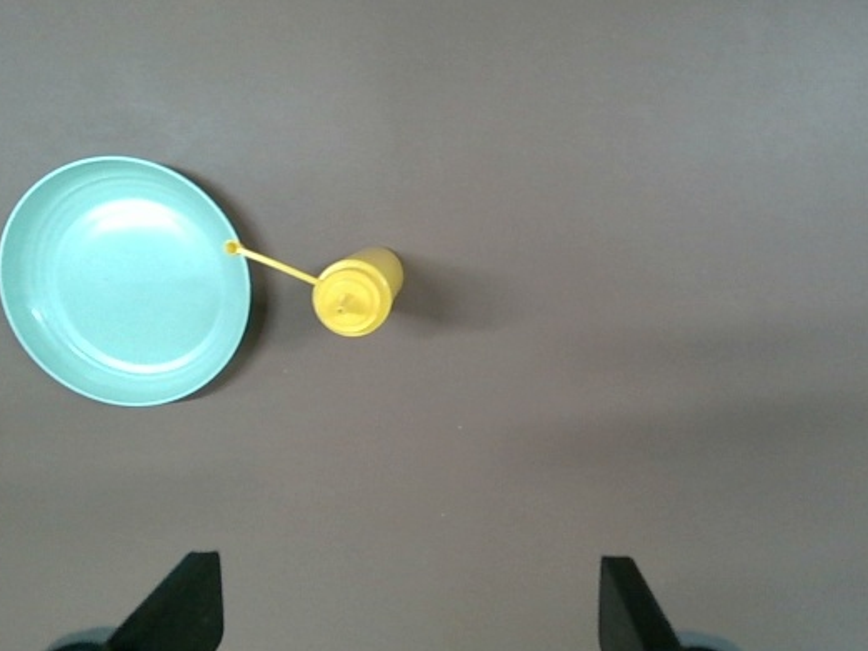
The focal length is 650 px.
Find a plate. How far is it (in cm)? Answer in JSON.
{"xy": [124, 295], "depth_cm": 52.9}
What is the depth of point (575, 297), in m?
0.537
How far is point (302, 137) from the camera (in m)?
0.510
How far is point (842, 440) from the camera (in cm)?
56.5
